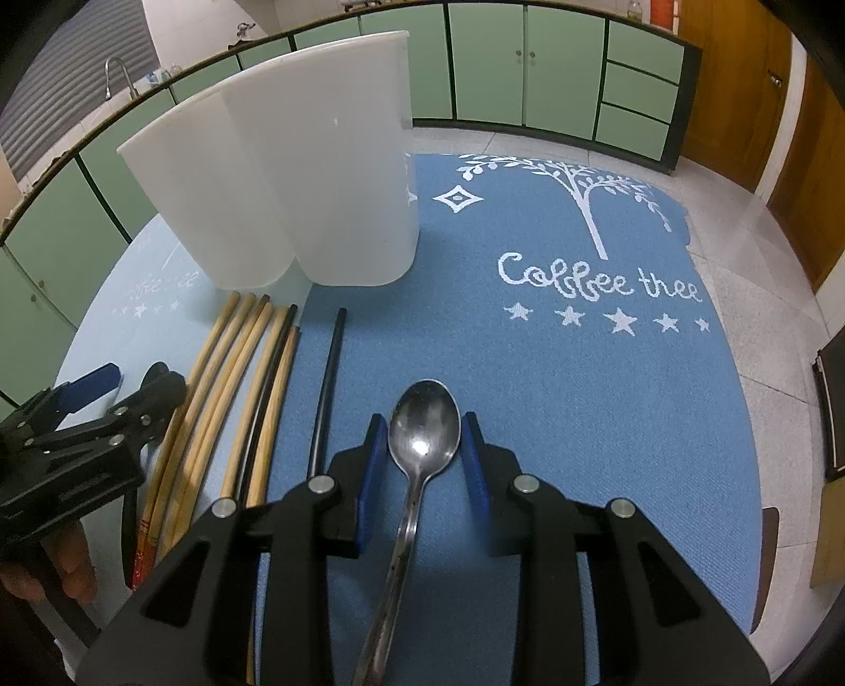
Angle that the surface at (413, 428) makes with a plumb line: 85°
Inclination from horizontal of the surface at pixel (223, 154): 80°
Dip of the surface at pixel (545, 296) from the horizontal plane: 0°
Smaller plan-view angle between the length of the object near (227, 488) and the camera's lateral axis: 83°
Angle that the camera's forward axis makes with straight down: 32°
